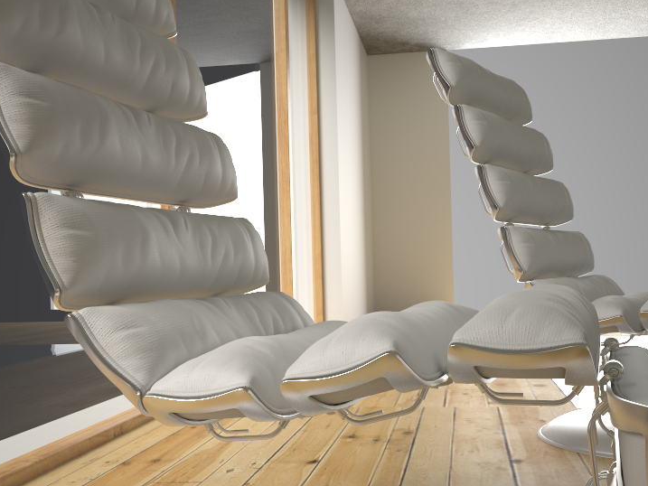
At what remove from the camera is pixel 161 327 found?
2.92 ft

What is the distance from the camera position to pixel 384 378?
0.76m

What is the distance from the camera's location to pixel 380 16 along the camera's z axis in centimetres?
644

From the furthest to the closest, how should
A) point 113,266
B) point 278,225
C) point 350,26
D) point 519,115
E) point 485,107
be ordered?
1. point 350,26
2. point 278,225
3. point 519,115
4. point 485,107
5. point 113,266

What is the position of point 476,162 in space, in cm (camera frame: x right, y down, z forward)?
(38, -20, 201)

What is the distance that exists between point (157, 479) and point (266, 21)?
9.67 ft

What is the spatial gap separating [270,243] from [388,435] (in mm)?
2124

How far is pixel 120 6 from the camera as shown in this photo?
130cm

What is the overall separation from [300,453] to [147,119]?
1008mm

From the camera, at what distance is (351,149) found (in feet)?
20.2

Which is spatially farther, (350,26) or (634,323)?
(350,26)

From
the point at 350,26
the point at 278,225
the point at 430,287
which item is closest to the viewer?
the point at 278,225

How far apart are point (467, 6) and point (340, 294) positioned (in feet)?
8.32

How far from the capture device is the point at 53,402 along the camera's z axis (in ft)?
6.05

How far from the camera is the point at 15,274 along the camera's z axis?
1709mm

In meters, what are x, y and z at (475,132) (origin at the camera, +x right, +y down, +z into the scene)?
(0.36, -0.26, 1.92)

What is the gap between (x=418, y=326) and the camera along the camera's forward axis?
2.87 feet

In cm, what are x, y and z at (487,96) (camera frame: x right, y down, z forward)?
(43, -39, 211)

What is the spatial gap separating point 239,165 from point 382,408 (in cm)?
147

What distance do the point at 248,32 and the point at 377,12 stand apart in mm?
2798

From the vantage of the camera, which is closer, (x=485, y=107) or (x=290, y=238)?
(x=485, y=107)

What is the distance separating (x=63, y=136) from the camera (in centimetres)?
93

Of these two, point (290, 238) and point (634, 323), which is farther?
point (290, 238)
